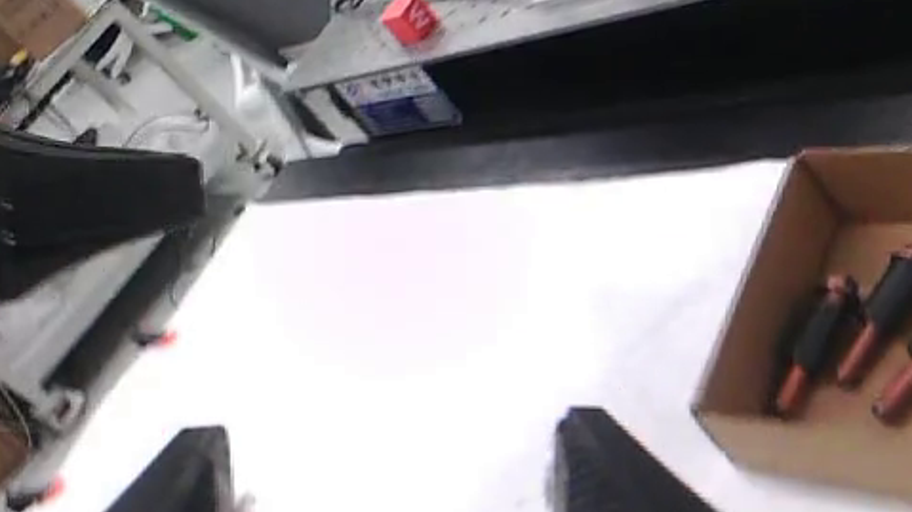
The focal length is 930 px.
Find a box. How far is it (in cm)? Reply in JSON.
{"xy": [831, 448], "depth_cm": 35.1}
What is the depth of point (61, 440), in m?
2.384
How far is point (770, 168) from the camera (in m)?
0.520
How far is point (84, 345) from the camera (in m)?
2.689
